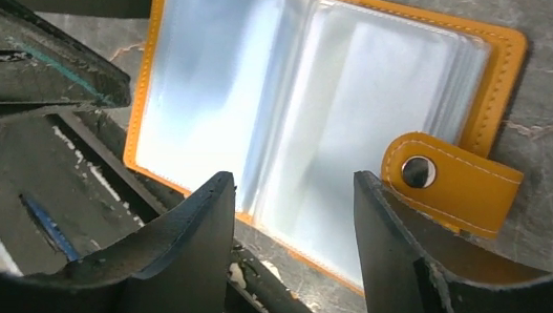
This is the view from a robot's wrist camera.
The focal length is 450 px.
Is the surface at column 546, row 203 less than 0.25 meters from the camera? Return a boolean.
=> true
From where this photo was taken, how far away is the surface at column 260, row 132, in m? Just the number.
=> 0.184
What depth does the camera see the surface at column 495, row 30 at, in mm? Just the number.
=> 133
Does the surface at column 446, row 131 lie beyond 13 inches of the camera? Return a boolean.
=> false
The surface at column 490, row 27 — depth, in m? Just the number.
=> 0.134
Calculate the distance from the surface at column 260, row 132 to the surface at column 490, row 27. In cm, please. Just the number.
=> 9.3
